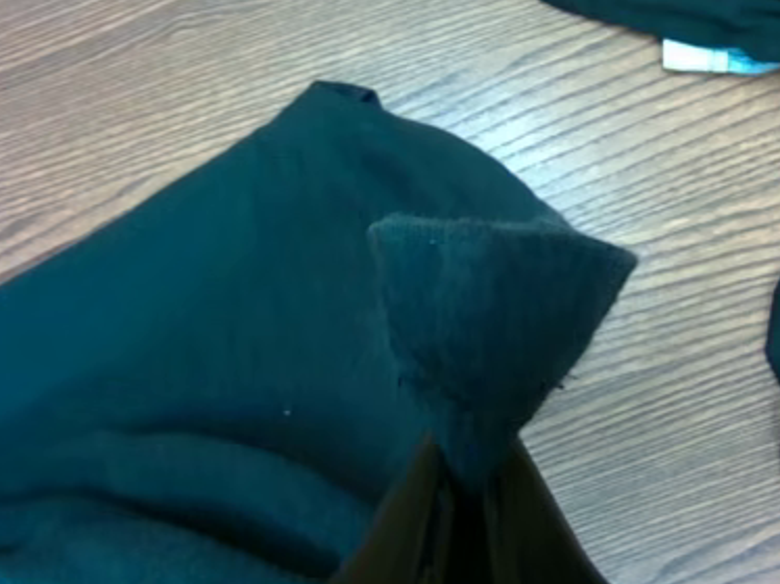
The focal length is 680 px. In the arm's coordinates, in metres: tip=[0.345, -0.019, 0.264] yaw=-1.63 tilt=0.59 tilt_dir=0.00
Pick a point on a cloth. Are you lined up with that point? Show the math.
Cloth: at (142, 430)
Going straight down, the gripper lands at: (490, 362)
Error right in the image: about -0.184 m
Error up in the image: about -0.037 m
Image right, in the arm's axes = (cos(yaw), sin(yaw)) = (cos(-1.63), sin(-1.63)) = (-0.059, -0.998)
Image up, in the arm's axes = (-sin(yaw), cos(yaw)) = (0.998, -0.059)
Move = error right * image right + error up * image up = -0.184 * (-0.059, -0.998) + (-0.037) * (0.998, -0.059) = (-0.026, 0.186) m
Goal = tip + move = (0.345, -0.019) + (-0.026, 0.186) = (0.319, 0.167) m
Distance to move = sqrt((-0.026)^2 + 0.186^2) = 0.188 m
Lined up (within 0.02 m)? 0.188 >= 0.02, so no
